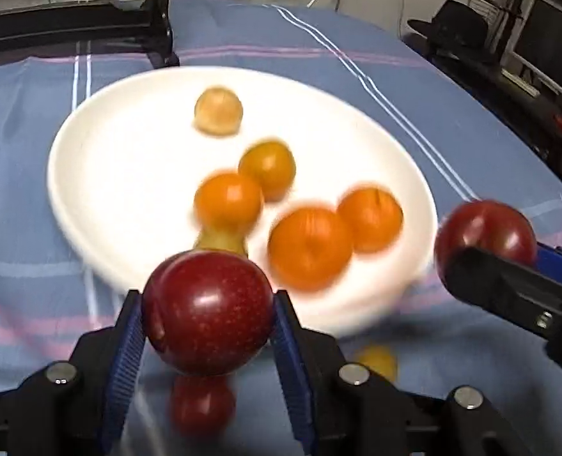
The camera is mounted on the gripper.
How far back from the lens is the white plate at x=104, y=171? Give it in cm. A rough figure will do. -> Approx. 23 cm.
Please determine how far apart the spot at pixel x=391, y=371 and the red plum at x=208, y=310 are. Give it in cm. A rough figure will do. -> Approx. 12 cm.
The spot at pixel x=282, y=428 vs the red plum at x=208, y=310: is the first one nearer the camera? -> No.
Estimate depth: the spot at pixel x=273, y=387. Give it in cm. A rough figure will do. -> Approx. 18 cm.
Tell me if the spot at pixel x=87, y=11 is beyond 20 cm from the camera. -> Yes.
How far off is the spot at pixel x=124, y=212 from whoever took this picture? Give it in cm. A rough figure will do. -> Approx. 22 cm.
